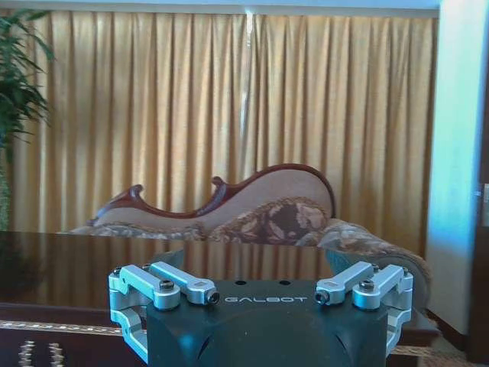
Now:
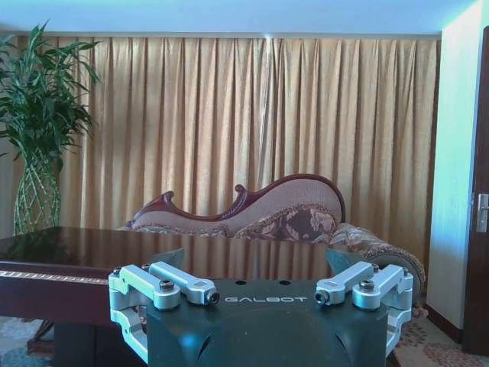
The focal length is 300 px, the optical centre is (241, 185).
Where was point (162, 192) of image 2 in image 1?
[132, 186]
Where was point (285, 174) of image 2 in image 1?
[269, 164]
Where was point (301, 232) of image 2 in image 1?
[286, 229]
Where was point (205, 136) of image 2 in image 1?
[180, 123]
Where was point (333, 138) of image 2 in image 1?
[321, 125]
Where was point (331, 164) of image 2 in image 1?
[319, 154]
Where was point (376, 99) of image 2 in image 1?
[367, 83]
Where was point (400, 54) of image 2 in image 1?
[393, 34]
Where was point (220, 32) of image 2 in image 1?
[196, 5]
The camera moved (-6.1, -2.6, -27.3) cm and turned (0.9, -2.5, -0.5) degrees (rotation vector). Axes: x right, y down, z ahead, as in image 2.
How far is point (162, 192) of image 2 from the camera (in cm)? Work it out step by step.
Same point in image 1: (132, 186)
Lens distortion: small
Without the rotation = (132, 186) rotated by (-0.9, 2.5, 0.5) degrees = (147, 190)
Parallax in x = 147 − 162 = -15 px
Pixels from centre = 147 − 241 = -94 px
Depth = (focal length × move right − pixels from centre × move ahead) / parallax = (300 × (-6.1) − (-94) × (-27.3)) / (-15) = (-1830 − 2566.2) / (-15) = -4396.2 / (-15) = 293.1 cm
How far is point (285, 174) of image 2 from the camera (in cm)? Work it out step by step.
Same point in image 1: (269, 164)
Lens distortion: small
Without the rotation = (269, 164) rotated by (-0.9, 2.5, 0.5) degrees = (282, 169)
Parallax in y = 169 − 174 = -5 px, too small to triangulate
Estimated depth ≈ 286.4 cm
